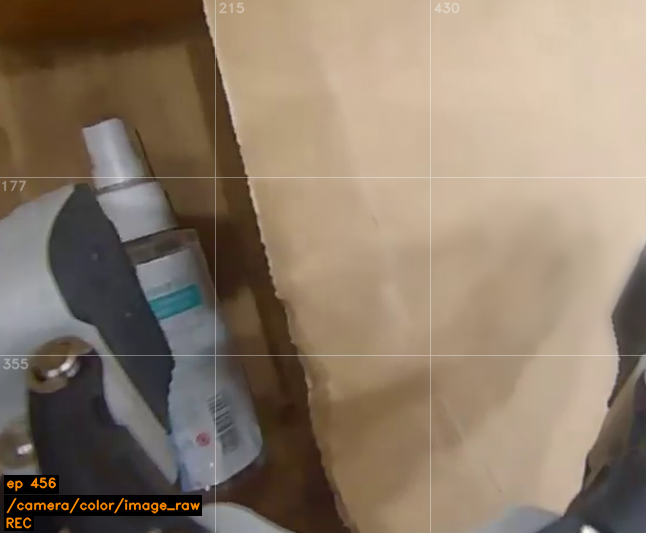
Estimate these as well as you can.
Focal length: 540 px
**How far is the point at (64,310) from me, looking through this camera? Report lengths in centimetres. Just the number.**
9.2

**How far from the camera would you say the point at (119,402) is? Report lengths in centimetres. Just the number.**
9.2

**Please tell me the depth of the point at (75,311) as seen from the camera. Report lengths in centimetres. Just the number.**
9.3

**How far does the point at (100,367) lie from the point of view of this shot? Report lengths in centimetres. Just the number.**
8.8

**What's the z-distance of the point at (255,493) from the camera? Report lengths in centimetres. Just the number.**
24.3

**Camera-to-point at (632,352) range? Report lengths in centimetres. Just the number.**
9.1

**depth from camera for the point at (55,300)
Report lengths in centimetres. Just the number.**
9.2

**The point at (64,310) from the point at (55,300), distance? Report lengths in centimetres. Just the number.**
0.2

